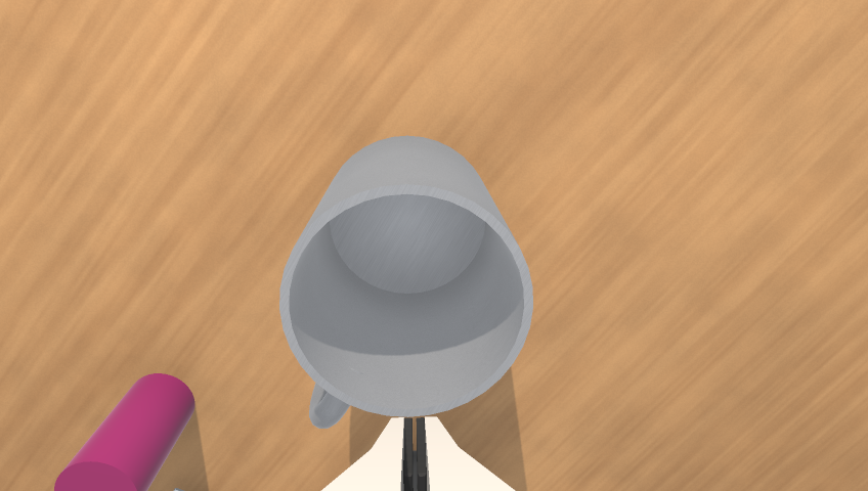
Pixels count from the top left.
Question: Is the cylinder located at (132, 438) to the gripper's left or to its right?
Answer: left

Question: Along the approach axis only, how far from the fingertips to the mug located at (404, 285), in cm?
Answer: 15.6

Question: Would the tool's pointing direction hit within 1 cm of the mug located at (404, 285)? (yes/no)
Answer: No.

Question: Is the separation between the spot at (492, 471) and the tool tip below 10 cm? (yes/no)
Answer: No.

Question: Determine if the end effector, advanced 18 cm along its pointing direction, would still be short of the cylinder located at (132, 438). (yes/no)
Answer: No.

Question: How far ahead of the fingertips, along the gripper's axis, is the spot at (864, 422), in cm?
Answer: 16.2

